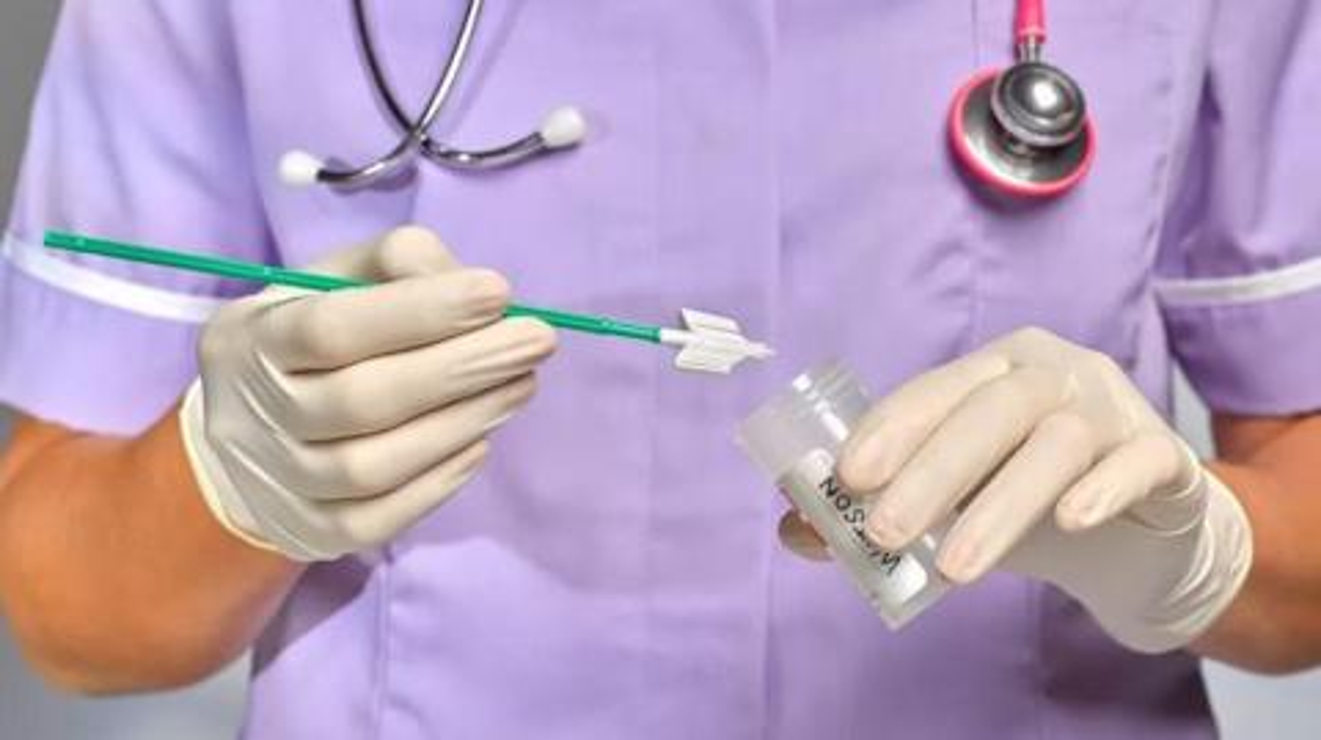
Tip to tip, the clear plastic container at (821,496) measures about 0.072 metres.
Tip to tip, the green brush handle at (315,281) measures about 0.158 metres.
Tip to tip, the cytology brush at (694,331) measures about 0.201 metres.
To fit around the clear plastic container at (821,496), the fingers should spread 0.036 metres.
